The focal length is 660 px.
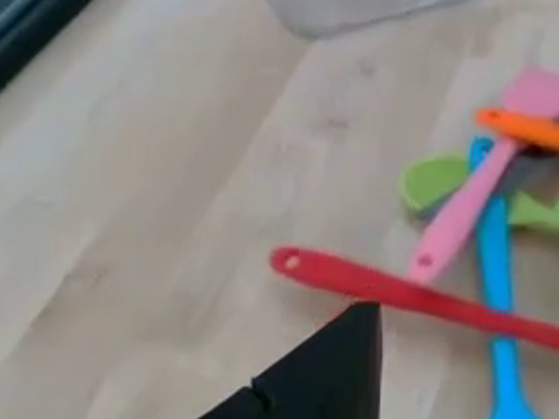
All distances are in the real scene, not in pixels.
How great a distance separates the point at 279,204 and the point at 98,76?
0.509 feet

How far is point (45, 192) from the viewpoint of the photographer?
0.381 metres

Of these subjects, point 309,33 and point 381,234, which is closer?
point 381,234

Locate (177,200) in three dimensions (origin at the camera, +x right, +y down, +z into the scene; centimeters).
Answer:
(-5.1, -0.5, 36.7)

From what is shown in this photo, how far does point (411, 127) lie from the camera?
1.236 feet

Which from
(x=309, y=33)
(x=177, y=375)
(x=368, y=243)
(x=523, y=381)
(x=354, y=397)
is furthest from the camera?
(x=309, y=33)

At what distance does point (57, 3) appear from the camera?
0.463 m

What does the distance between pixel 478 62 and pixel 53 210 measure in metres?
0.259

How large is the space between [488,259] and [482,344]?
40mm

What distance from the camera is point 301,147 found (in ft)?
1.239

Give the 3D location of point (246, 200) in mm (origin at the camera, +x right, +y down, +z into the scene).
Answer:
(-15, -5, 361)

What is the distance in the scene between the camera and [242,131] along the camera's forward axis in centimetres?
39.1

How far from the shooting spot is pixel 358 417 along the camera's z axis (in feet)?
0.278

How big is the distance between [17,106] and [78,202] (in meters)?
0.089

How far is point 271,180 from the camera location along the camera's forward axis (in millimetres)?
366

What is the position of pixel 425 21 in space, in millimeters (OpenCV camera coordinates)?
(98, -126, 431)

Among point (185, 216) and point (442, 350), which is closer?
point (442, 350)

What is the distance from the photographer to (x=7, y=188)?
0.386 metres

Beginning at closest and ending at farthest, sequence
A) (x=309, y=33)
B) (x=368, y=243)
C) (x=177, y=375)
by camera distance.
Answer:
(x=177, y=375), (x=368, y=243), (x=309, y=33)

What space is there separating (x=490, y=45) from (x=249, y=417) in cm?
38.9

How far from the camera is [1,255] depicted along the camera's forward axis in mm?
360

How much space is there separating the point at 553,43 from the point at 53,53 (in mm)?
320

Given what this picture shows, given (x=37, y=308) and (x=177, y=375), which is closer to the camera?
(x=177, y=375)
